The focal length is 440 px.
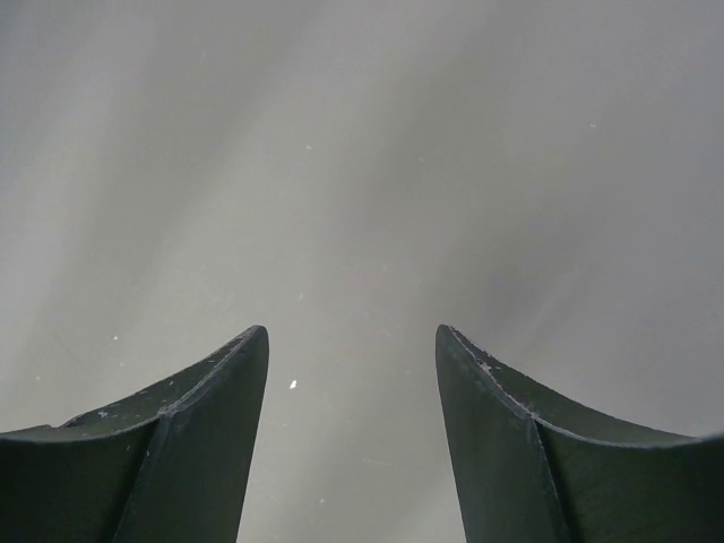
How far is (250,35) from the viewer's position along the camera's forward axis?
0.305 metres

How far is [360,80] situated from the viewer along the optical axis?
11.05 inches

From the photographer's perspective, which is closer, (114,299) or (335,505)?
(335,505)

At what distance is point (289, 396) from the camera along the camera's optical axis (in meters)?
0.298

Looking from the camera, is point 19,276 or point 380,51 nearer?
point 380,51

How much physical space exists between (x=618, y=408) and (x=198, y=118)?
327 mm

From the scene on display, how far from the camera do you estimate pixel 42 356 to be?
36.8 cm

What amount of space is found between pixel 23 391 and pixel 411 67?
16.03 inches

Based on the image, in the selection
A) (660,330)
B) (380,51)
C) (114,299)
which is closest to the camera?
(660,330)

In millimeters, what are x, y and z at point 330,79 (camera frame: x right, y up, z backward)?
(-20, 127, -287)

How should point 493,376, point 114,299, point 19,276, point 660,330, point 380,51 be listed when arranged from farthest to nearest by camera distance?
point 19,276, point 114,299, point 380,51, point 660,330, point 493,376

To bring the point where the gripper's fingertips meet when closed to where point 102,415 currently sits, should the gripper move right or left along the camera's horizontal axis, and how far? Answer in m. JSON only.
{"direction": "left", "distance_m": 0.041}

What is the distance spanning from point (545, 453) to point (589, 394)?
0.674 ft

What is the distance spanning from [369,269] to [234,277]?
99 mm

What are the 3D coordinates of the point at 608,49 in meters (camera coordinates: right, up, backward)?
(0.133, 0.122, -0.237)

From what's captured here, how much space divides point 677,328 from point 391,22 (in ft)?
0.788

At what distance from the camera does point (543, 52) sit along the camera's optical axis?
0.810 feet

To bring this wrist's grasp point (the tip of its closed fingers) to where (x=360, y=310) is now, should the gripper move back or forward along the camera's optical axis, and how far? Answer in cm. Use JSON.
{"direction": "forward", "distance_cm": 13.3}

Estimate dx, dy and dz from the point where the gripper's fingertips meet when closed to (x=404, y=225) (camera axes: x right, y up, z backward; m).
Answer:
(0.030, 0.051, -0.123)

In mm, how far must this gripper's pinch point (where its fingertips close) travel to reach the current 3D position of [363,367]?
138

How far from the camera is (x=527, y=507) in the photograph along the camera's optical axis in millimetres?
71

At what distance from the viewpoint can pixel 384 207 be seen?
27.6 centimetres

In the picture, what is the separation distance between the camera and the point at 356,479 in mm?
283

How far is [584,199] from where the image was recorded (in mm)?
241

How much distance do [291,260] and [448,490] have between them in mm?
174

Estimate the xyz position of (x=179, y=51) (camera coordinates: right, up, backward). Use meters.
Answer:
(-0.135, 0.165, -0.324)

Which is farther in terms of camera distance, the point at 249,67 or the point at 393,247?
the point at 249,67
